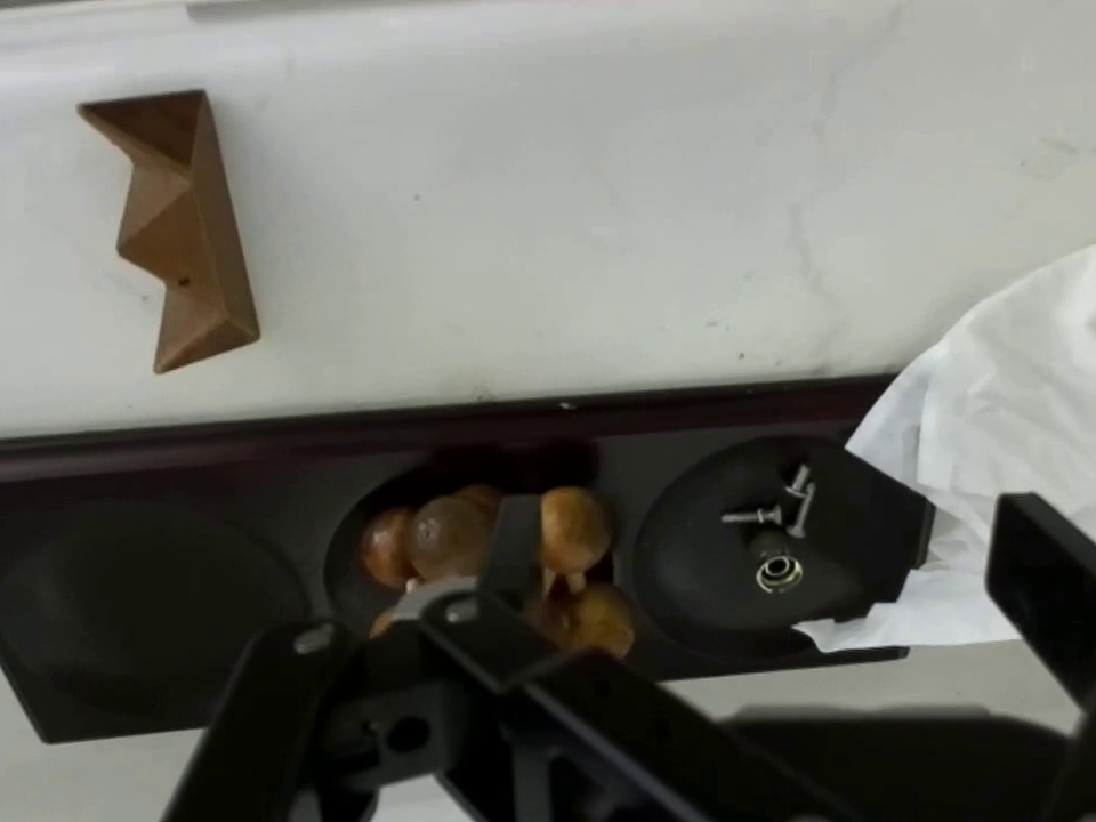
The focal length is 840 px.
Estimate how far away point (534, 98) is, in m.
0.20
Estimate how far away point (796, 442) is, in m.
0.25
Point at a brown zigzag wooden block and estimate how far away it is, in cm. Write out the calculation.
Pixel: (176, 234)
Endpoints: (141, 97), (213, 356)
Apparent size = sqrt((213 - 141)^2 + (356 - 97)^2) = 269 px
True size: about 6.1 cm
Distance = focal length * true size / apparent size = 840 * 6.1 / 269 = 19.0 cm
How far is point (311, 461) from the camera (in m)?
0.24
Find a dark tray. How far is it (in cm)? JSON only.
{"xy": [151, 617], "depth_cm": 25.6}
